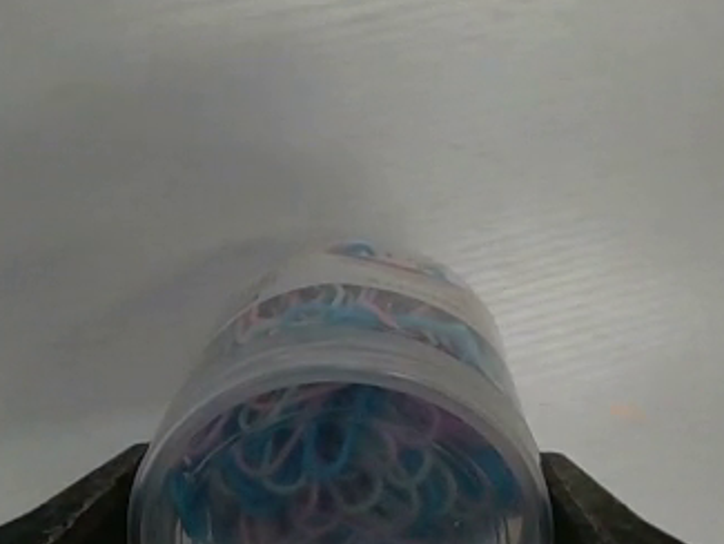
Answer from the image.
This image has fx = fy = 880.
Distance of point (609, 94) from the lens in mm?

209 mm

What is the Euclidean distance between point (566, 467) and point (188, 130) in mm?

118 mm

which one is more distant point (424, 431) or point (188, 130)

point (188, 130)

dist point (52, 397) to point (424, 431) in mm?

118 mm

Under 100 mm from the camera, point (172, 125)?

nope

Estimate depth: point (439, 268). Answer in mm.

206 mm

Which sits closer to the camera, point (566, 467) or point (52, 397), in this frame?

point (566, 467)

